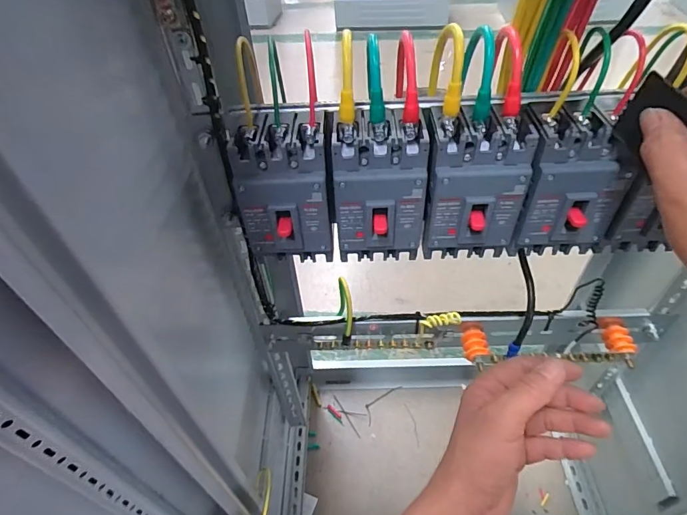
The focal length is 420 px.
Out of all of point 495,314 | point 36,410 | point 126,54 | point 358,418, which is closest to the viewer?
point 36,410

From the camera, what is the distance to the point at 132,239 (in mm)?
306

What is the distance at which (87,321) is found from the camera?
0.226 meters

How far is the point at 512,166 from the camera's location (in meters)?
0.335

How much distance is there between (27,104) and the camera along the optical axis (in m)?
0.195

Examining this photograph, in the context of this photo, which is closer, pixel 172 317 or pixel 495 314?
pixel 172 317

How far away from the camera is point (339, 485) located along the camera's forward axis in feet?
2.814

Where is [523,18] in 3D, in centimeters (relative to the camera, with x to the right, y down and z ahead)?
(13.4, -17.8, 31.5)

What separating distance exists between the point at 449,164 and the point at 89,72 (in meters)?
0.258

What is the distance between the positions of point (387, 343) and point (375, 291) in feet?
1.906

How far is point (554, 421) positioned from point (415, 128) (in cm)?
26.9

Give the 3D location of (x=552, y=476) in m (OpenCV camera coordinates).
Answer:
(0.409, 0.428, 0.830)

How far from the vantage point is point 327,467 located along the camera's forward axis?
34.74 inches

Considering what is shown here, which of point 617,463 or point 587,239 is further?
point 617,463

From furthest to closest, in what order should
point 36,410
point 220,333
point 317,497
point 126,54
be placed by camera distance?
point 317,497, point 220,333, point 126,54, point 36,410

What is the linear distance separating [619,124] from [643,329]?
41.6 centimetres

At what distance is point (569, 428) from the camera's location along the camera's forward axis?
0.346m

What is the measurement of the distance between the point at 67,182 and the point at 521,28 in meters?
0.324

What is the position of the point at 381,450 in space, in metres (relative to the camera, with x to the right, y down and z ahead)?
(0.079, 0.407, 0.892)

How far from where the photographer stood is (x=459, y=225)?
0.366 metres

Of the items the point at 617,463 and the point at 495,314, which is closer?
the point at 495,314

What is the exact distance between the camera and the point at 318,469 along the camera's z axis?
2.878ft

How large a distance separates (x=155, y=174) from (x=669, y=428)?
75.6cm
